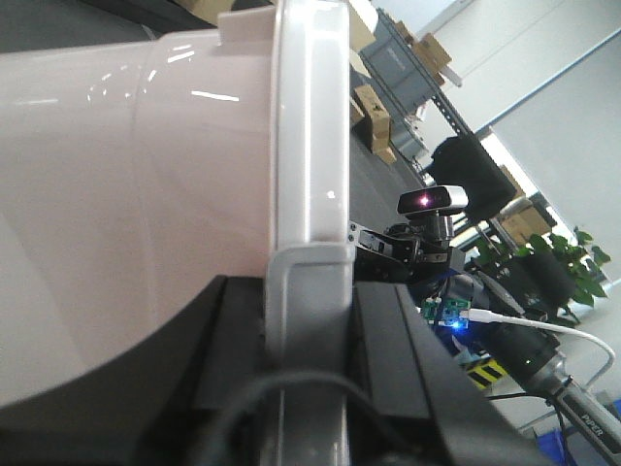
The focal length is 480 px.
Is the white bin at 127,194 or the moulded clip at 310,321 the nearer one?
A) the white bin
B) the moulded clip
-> B
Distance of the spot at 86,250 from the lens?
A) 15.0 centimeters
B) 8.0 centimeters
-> A
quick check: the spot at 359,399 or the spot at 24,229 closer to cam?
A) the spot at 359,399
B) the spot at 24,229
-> A
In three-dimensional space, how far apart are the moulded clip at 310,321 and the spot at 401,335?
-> 1.8 centimeters
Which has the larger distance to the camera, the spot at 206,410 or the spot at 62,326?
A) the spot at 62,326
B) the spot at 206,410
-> A
